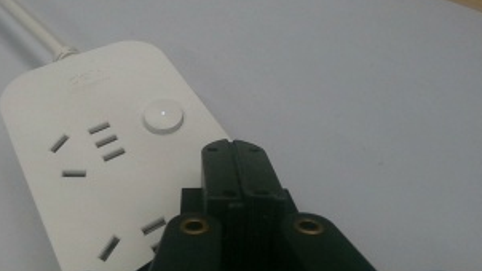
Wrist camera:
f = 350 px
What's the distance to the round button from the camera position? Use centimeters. 12.5cm
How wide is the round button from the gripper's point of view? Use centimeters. 1.4cm
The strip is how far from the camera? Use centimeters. 11.6cm
